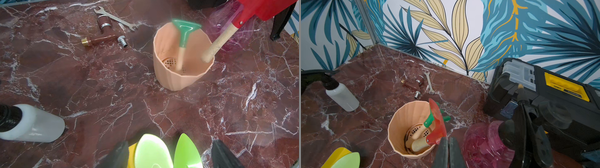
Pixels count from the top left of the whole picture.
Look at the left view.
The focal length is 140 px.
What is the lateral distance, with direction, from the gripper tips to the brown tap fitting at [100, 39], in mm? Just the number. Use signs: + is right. -193
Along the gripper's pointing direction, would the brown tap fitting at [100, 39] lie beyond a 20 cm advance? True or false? true
